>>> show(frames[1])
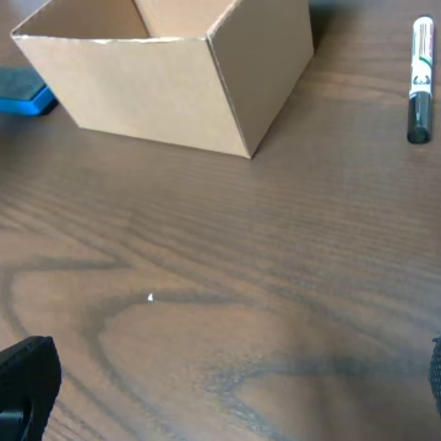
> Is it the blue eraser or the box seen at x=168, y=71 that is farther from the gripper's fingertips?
blue eraser
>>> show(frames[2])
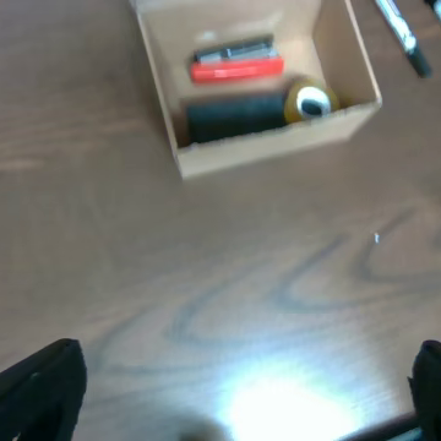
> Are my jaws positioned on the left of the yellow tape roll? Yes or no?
Yes
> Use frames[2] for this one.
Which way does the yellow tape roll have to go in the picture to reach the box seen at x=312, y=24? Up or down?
up
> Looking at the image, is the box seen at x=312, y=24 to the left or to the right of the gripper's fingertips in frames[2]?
right
